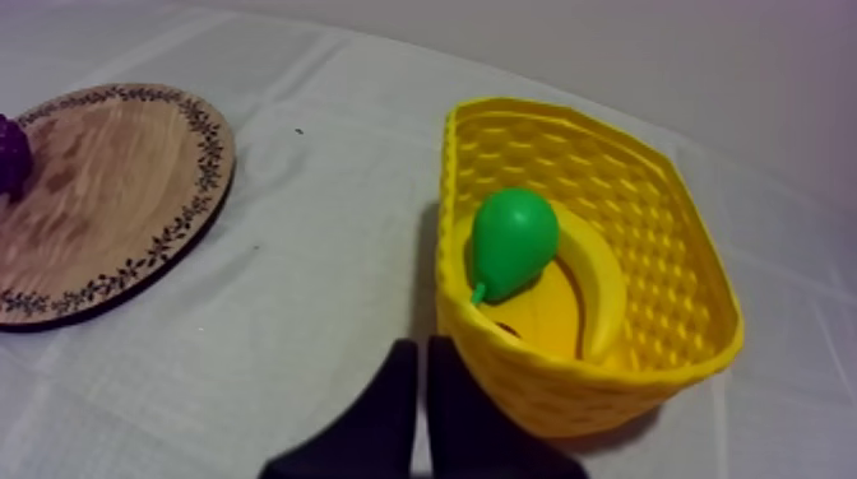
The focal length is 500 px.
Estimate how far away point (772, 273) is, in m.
0.450
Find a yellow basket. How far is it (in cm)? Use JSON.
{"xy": [563, 384], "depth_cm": 20.0}
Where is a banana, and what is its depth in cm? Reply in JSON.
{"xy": [601, 287], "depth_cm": 33.9}
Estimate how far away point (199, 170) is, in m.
0.363
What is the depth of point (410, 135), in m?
0.464
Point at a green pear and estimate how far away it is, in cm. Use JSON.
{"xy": [513, 240], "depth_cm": 32.1}
